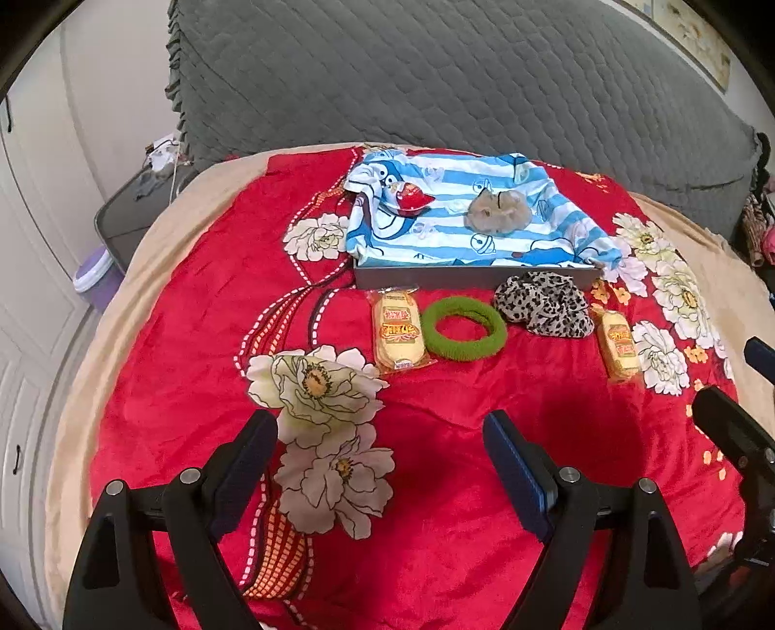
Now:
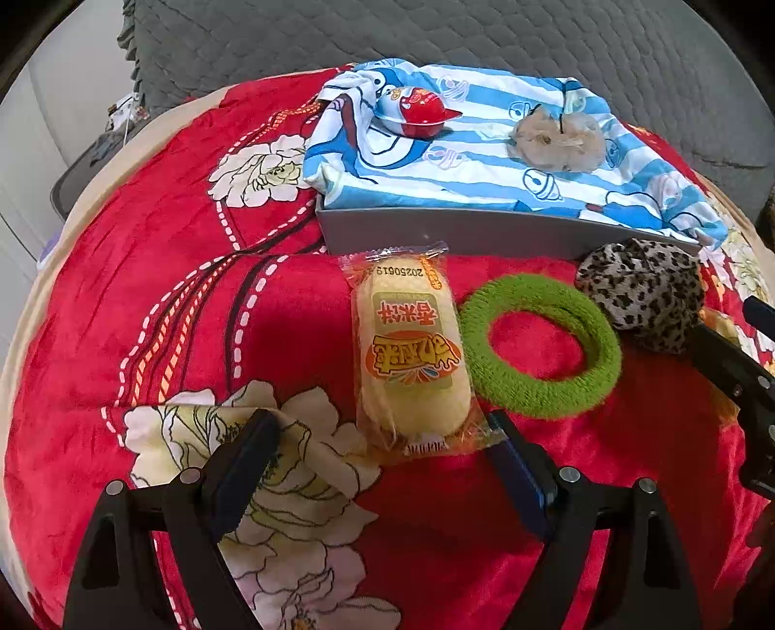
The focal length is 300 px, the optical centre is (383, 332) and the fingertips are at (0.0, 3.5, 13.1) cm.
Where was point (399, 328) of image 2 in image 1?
[393, 320]
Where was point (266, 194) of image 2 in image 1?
[320, 254]
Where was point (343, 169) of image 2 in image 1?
[365, 244]
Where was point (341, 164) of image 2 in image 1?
[364, 241]
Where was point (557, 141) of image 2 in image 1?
[495, 213]
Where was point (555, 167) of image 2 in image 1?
[492, 231]
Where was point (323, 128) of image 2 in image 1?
[353, 220]
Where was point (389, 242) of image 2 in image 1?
[389, 283]
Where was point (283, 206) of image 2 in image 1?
[331, 262]
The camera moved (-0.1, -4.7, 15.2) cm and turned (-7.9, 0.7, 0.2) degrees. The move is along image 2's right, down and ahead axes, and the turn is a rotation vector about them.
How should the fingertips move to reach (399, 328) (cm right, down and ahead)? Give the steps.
Match in image 1: (393, 320)
Lens distortion: small
With the camera's turn undone = (393, 320) rotated by (7.9, -0.7, -0.2) degrees = (389, 278)
Shift in y = 278 - 328 = -50 px
Pixels from centre = 278 - 332 = -54 px
Depth = (focal length × move down - pixels from centre × move ahead) / shift = (300 × (-4.7) - (-54) × 15.2) / (-50) = (-1410 - (-820.8)) / (-50) = -589.2 / (-50) = 11.8 cm
Right of the camera = (x - centre x) × depth / focal length = (399 - 383) × 11.8 / 300 = 0.6 cm
Down from the camera = (y - centre y) × depth / focal length = (328 - 332) × 11.8 / 300 = -0.2 cm
From the fingertips = (right, down, depth) - fingertips = (0.6, -0.2, 11.8) - (0.0, 3.5, 13.1) = (0.6, -3.7, -1.3) cm
Between the fingers? no
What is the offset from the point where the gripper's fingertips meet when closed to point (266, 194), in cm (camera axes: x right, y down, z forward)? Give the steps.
Match in image 1: (320, 254)
Lens distortion: too large to triangulate
Estimated depth ≈ 17.2 cm
Right of the camera ≈ -7.7 cm
Down from the camera ≈ -9.1 cm
From the fingertips = (right, down, depth) - fingertips = (-7.7, -9.1, 17.2) - (0.0, 3.5, 13.1) = (-7.7, -12.6, 4.1) cm
Between the fingers? no
